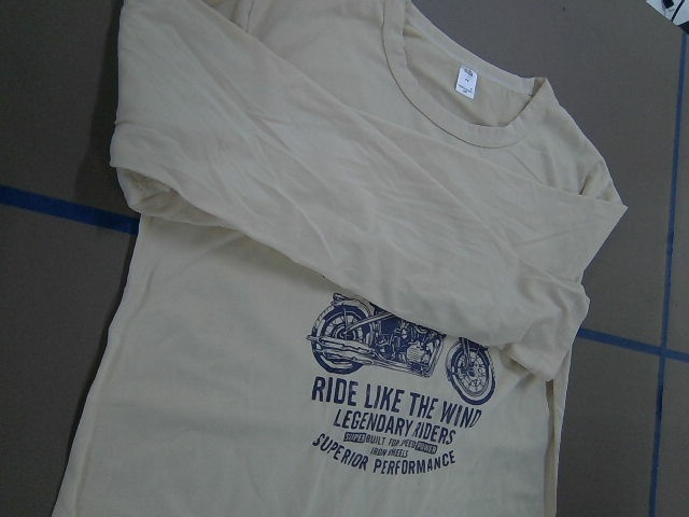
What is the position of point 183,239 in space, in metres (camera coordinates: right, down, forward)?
(-0.101, -0.014, 0.314)

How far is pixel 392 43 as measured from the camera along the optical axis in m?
0.401

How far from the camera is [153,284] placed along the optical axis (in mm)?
302

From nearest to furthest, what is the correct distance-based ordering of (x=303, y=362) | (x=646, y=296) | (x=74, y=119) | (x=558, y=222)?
(x=74, y=119) < (x=303, y=362) < (x=558, y=222) < (x=646, y=296)

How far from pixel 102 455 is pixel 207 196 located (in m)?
0.161

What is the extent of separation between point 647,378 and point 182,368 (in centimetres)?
49.1

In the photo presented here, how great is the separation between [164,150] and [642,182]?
1.682 feet

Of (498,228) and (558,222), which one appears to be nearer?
(498,228)

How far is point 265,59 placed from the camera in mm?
350

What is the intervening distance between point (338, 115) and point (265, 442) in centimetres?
23.7

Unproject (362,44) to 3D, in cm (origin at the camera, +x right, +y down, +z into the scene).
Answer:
(1.3, -16.9, 38.9)

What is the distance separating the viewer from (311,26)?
36.9cm

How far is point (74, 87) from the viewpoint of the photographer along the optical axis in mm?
291

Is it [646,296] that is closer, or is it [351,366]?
[351,366]

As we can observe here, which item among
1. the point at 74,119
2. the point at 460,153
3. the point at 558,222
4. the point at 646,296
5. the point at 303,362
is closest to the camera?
the point at 74,119

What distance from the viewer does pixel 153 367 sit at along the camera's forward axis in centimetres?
29.7

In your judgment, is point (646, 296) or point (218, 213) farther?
point (646, 296)

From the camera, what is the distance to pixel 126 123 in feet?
0.933

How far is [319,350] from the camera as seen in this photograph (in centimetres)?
35.4

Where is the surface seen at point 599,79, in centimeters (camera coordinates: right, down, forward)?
(27.1, -19.5, 53.3)

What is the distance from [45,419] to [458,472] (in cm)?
30.0

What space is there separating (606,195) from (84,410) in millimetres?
499

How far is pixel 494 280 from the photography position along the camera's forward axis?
1.415 ft
